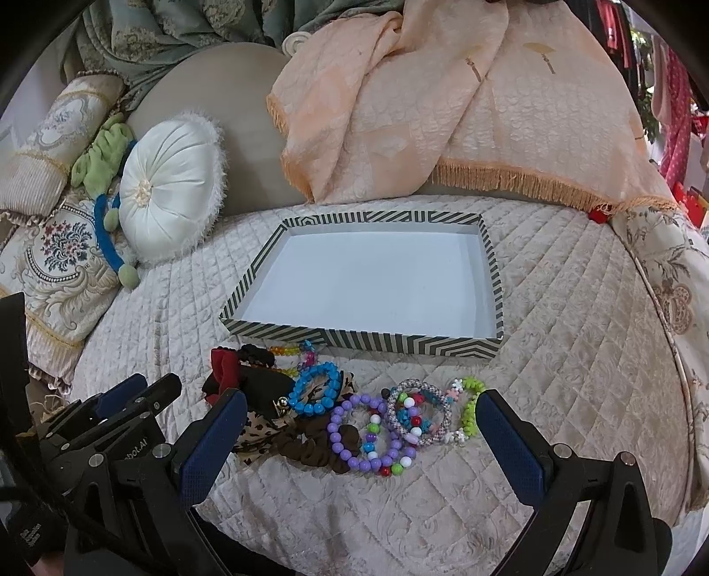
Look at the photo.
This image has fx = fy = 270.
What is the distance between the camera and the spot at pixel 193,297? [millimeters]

It's 430 mm away.

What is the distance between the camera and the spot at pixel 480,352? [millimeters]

It's 247 mm away.

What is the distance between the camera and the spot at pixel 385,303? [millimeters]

It's 327 mm away.

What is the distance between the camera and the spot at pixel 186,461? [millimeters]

It's 60 mm away.

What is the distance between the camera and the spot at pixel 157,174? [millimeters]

It's 445 mm away.

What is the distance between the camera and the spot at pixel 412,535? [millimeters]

It's 167 mm away.

